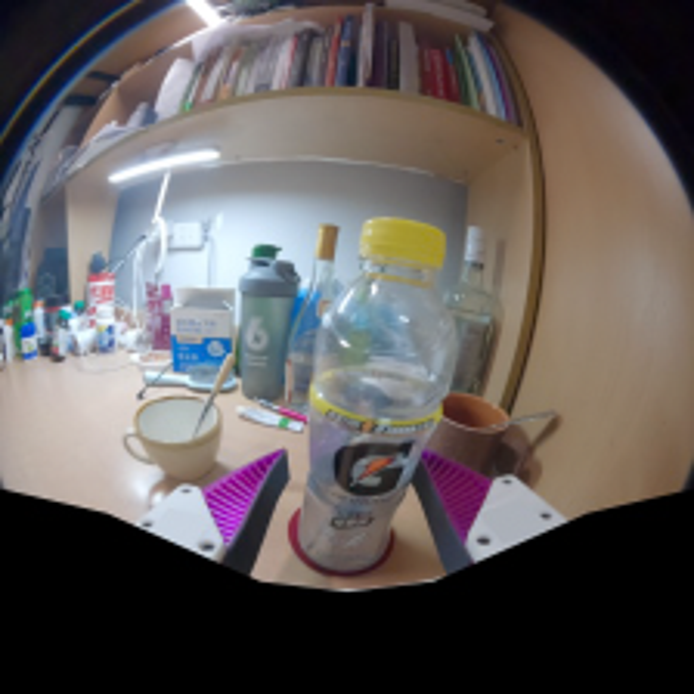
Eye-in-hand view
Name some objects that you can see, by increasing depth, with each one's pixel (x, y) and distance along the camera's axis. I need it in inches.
clear plastic bottle: [385, 354], 4.0 in
brown mug: [469, 432], 9.5 in
glass liquor bottle: [475, 311], 13.5 in
gray shaker bottle: [271, 286], 14.6 in
white tube: [261, 416], 14.7 in
glass liquor bottle: [323, 286], 15.0 in
blue and white box: [202, 320], 17.7 in

